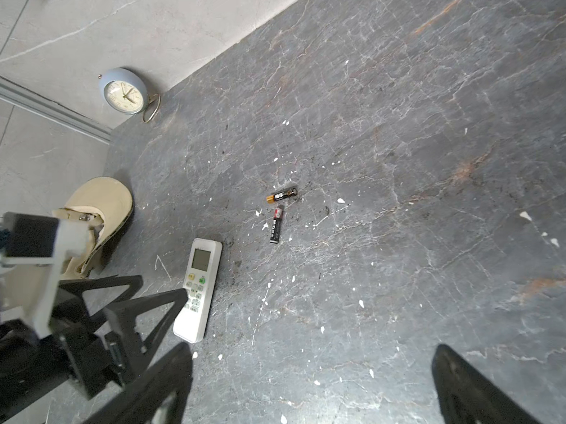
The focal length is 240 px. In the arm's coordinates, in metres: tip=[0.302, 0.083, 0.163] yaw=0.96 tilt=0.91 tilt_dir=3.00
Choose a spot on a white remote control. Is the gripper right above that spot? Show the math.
White remote control: pixel (204, 255)
Where the gripper would land: (394, 322)
Offset right in the picture ≈ -0.256 m
Offset up in the picture ≈ 0.078 m
Picture right, in the arm's axes = (cos(yaw), sin(yaw)) = (cos(0.96), sin(0.96)) = (0.574, 0.819)
Picture up, in the arm's axes = (-sin(yaw), cos(yaw)) = (-0.819, 0.574)
Move = offset right · picture right + offset up · picture up = -0.256 · (0.574, 0.819) + 0.078 · (-0.819, 0.574) = (-0.211, -0.165) m
New position = tip + move = (0.302, 0.083) + (-0.211, -0.165) = (0.091, -0.082) m
Distance to move = √((-0.211)² + (-0.165)²) = 0.268 m
Lined up (within 0.02 m)? 0.268 ≥ 0.02, so no
